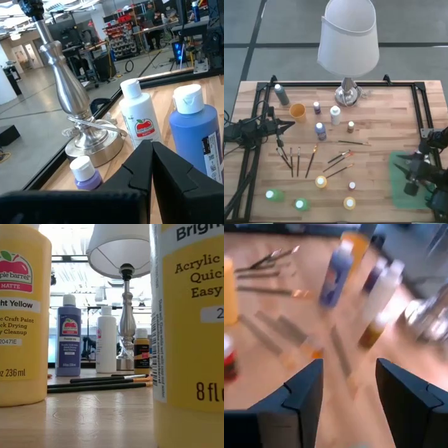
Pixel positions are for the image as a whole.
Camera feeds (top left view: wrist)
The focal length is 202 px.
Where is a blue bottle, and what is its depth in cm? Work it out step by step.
Pixel: (196, 140)
Edge pixels: (173, 137), (218, 132)
Size in pixels = sqrt((218 - 173)**2 + (137 - 132)**2) = 45 px
Physical size ~ 4.8 cm
Depth = focal length * physical size / size in pixels = 202 * 4.8 / 45 = 21.5 cm
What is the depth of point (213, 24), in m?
0.637
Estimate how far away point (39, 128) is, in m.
2.668
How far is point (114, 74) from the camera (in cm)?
383.0
